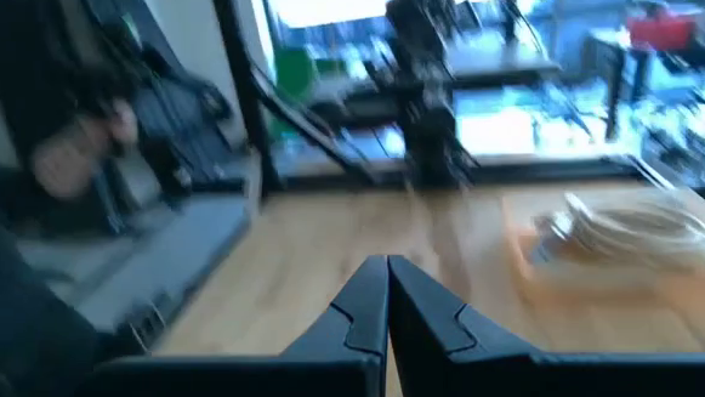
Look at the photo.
estimated 3D distance, the spot at column 426, row 141 to the spot at column 484, row 322 ... 72.7 cm.
the spot at column 161, row 329 observed depth ... 53.1 cm.
farther target (the spot at column 484, row 322, the spot at column 452, row 16) ... The spot at column 452, row 16.
